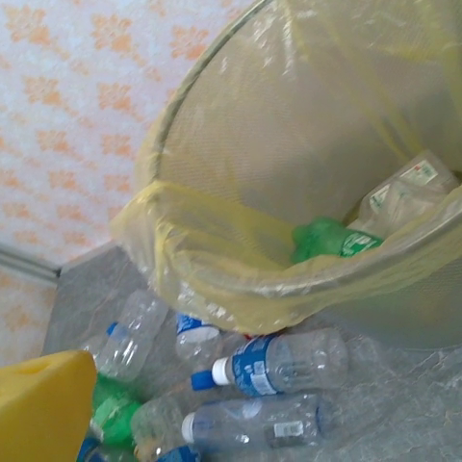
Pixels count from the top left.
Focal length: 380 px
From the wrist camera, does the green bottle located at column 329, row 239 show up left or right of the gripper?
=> right
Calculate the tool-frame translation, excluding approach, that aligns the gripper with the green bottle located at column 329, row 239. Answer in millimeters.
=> 41 mm right, 91 mm down
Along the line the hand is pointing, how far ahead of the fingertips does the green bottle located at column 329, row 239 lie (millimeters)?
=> 244 mm
